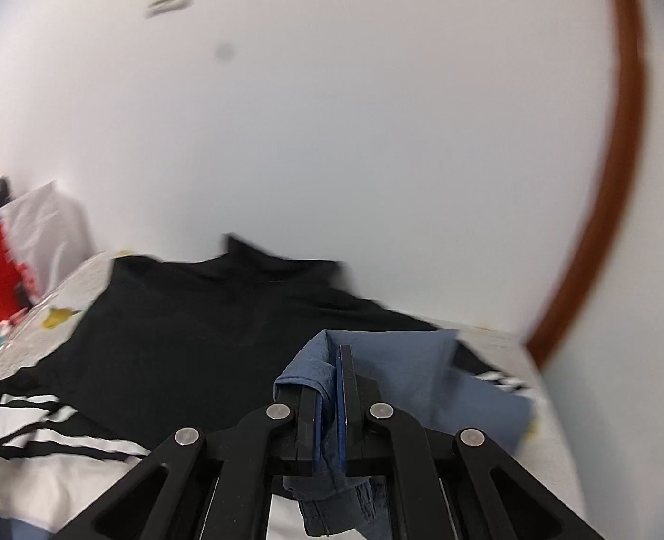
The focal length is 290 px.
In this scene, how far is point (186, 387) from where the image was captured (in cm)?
29.9

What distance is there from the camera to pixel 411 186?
44.0 cm

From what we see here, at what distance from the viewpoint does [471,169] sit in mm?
419

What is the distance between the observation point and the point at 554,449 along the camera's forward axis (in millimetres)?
279

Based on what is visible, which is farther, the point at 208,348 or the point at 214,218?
the point at 214,218

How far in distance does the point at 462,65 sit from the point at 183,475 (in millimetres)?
526

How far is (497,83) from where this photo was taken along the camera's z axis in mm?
349

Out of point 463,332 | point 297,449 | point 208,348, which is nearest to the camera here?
point 297,449

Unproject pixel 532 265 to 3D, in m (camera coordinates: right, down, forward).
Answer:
(0.390, -0.010, 0.479)

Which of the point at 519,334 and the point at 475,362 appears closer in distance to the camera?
the point at 475,362

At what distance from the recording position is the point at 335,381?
10.3cm

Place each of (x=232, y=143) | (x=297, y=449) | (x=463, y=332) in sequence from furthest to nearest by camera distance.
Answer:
(x=463, y=332)
(x=232, y=143)
(x=297, y=449)

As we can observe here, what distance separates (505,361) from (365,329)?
0.888ft

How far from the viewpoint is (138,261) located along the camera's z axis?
1.394 feet

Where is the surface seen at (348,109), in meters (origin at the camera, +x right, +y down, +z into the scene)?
(0.025, -0.240, 0.396)

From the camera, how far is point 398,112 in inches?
15.42

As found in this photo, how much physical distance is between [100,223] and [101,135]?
0.197m

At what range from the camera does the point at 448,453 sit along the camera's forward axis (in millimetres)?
63

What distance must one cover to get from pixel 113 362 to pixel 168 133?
1.251 ft

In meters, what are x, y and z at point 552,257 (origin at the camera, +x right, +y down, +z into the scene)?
(0.437, -0.027, 0.467)

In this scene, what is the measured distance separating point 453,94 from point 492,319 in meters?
0.431

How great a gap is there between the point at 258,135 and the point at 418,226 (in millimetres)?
295
